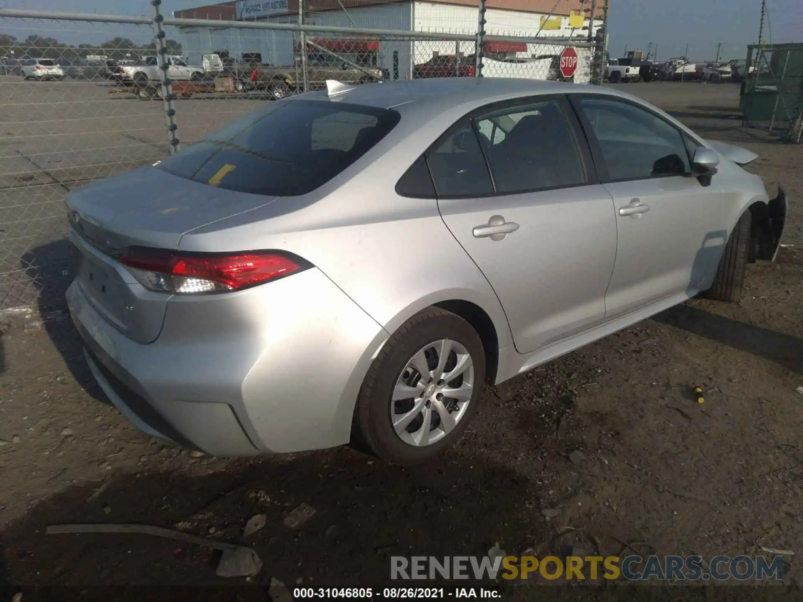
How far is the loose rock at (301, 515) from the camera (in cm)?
254.3
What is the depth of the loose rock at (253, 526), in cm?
249.6
